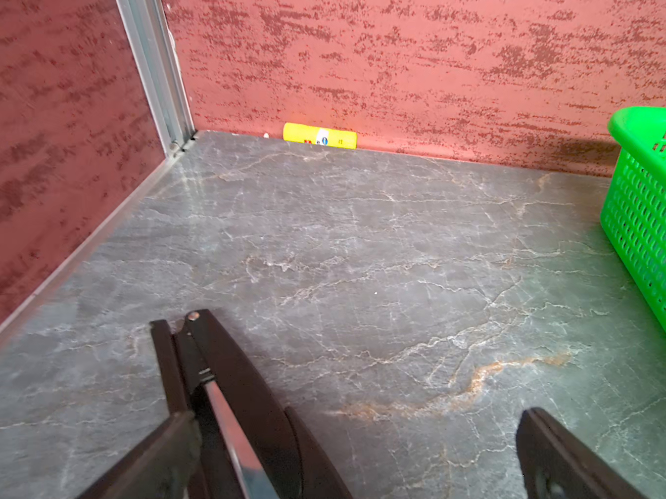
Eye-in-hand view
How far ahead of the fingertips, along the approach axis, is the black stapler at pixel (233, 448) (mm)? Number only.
37
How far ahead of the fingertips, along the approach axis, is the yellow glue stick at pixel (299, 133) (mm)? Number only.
389
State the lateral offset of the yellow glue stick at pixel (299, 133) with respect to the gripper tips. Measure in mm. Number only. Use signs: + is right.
-75
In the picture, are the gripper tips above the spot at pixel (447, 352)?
no
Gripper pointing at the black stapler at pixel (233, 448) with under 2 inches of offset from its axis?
no
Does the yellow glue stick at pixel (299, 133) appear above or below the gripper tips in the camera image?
above
